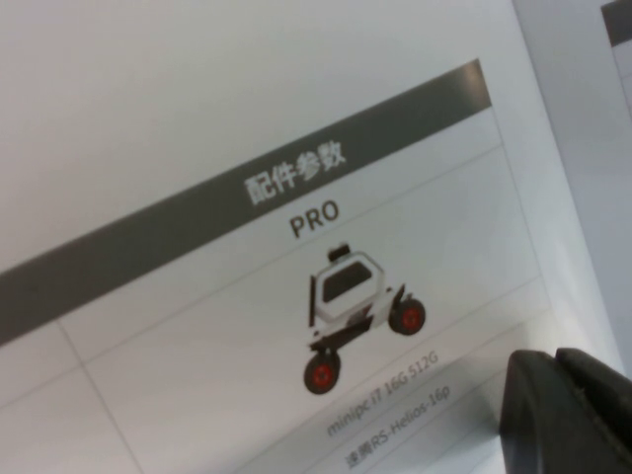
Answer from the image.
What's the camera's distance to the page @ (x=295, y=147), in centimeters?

Looks like 9.6 cm.

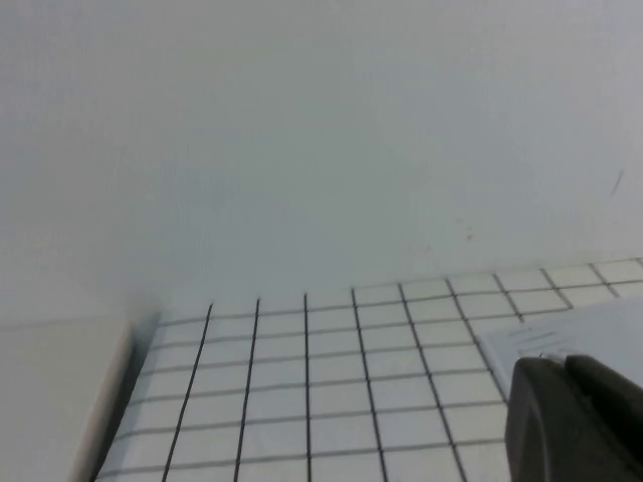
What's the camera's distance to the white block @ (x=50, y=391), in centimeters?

Looks like 53.3 cm.

